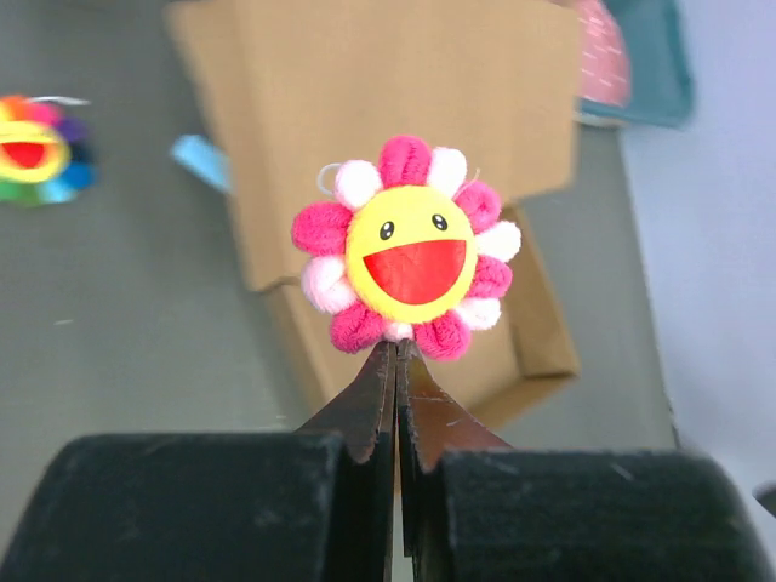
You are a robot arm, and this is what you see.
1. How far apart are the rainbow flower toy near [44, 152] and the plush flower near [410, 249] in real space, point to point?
30.8 cm.
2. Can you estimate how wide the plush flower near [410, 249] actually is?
6.4 cm.
